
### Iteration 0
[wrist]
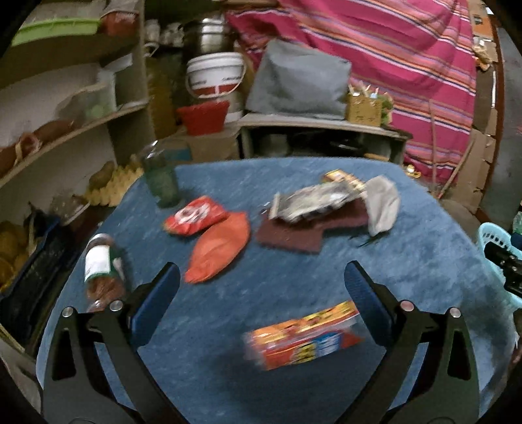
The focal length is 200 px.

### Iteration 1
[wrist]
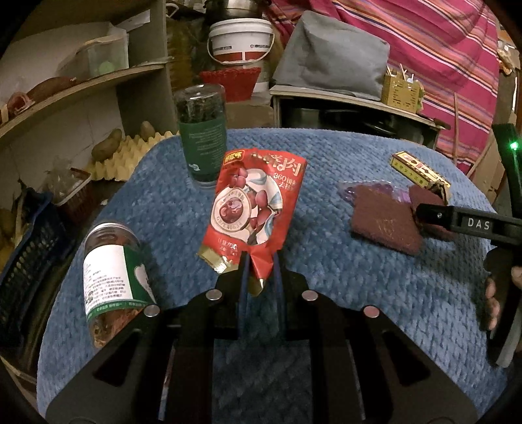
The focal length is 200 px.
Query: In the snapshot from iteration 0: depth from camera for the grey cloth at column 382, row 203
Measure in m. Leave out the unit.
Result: 0.247
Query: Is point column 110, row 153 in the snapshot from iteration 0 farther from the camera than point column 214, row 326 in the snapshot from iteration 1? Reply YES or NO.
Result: YES
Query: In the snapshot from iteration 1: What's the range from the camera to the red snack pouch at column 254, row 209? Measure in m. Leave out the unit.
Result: 0.130
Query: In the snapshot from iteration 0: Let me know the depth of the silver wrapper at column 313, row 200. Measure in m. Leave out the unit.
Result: 0.258
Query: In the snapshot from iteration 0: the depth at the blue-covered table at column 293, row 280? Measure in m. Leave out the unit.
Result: 0.225
